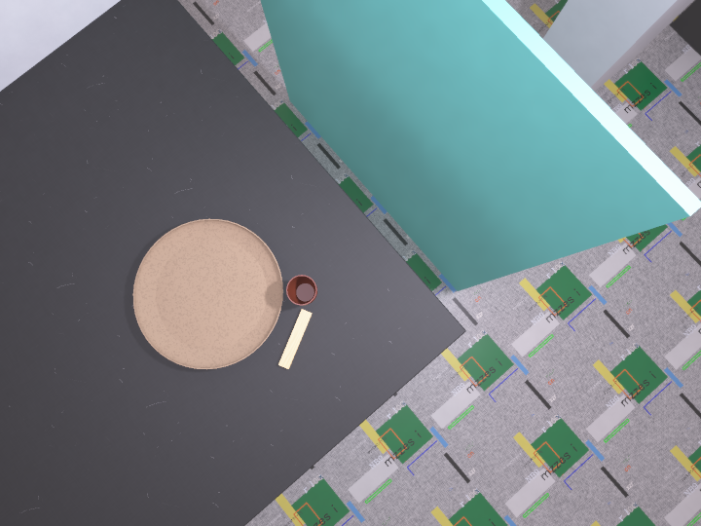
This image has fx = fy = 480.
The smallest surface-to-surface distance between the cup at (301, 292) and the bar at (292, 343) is 0.5 in.
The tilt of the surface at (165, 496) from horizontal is 0°.
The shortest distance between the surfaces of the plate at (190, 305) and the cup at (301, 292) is 0.5 in.
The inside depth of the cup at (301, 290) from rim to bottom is 2.3 in.
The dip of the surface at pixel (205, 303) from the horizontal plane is 0°.
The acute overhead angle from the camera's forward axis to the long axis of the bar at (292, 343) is 27°.
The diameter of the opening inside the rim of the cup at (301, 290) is 1.8 in.
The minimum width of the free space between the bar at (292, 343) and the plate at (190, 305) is 1.3 in.
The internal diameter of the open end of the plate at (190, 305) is 10.1 in.
